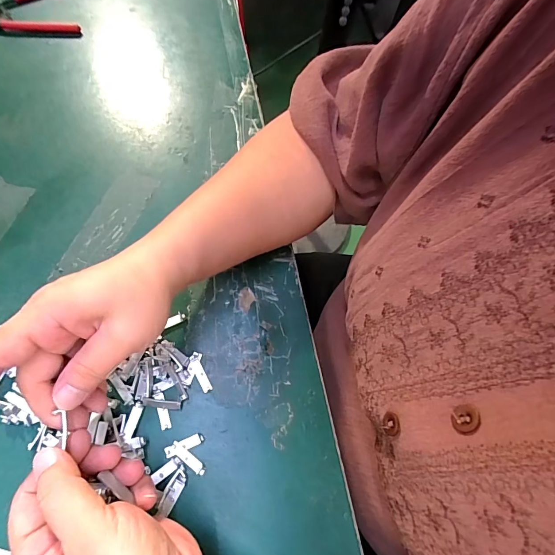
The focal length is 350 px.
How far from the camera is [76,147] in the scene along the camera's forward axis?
0.351 metres

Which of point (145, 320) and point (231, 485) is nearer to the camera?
point (145, 320)

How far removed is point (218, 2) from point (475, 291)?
0.498 m

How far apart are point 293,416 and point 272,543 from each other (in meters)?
0.080

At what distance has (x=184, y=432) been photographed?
0.246 meters

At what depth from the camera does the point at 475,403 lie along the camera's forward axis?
0.181 metres

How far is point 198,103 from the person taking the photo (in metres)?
0.391

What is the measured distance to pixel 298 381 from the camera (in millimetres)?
272

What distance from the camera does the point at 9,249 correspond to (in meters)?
0.295

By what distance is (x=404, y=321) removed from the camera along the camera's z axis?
8.40 inches

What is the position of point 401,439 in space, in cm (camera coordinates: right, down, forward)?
(6.3, 8.6, 19.1)

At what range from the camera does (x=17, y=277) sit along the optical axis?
0.936 ft

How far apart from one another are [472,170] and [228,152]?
240 millimetres

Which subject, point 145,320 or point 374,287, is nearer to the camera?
point 145,320

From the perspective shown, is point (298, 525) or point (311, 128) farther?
point (311, 128)

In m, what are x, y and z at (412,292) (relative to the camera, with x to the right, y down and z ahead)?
(0.074, 0.010, 0.211)

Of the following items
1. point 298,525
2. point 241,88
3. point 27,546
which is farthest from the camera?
point 241,88

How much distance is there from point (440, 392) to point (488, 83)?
0.153m

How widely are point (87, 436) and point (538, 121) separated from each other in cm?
27.3

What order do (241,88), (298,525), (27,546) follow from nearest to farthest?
(27,546) < (298,525) < (241,88)

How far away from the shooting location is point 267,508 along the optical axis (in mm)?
233

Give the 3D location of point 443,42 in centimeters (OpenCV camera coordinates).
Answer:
(8.5, -12.2, 20.5)

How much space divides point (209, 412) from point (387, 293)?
0.496ft
